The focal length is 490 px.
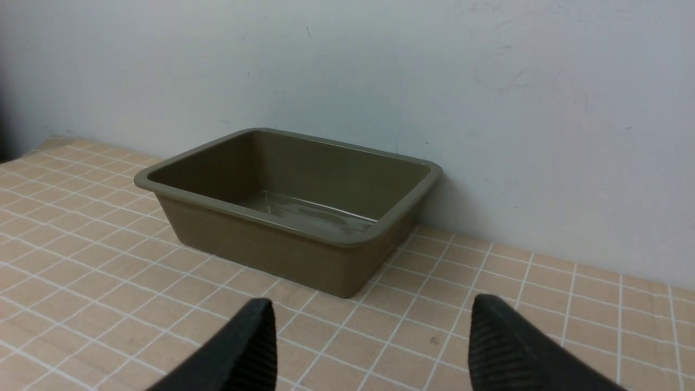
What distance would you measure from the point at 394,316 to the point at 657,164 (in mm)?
307

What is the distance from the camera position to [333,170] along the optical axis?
0.66 metres

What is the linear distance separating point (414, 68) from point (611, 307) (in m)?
0.34

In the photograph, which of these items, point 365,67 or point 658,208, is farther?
point 365,67

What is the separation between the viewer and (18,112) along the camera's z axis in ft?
3.27

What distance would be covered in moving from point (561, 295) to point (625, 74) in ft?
0.76

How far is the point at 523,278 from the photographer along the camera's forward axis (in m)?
0.55

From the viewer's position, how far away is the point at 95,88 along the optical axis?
855 millimetres

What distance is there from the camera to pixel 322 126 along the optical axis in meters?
0.67

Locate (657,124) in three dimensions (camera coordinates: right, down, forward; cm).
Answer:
(29.4, -7.9, 48.6)

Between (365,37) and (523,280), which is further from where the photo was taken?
(365,37)

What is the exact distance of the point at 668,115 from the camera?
479 mm

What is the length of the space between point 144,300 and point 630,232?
517 millimetres

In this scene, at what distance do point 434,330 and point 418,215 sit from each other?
0.686 feet

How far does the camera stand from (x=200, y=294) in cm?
50.9

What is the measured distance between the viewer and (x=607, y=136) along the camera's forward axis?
1.678ft

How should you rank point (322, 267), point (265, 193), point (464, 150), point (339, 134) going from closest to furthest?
1. point (322, 267)
2. point (464, 150)
3. point (339, 134)
4. point (265, 193)

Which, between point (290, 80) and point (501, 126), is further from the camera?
point (290, 80)

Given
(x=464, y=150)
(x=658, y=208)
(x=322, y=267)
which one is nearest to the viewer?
(x=322, y=267)

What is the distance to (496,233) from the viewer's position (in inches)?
24.09

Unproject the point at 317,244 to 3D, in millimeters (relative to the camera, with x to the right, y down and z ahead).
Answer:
(-38, 38, 463)

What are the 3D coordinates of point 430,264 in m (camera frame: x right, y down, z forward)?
(0.083, 0.069, 0.565)

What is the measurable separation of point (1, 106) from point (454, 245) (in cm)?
98.2
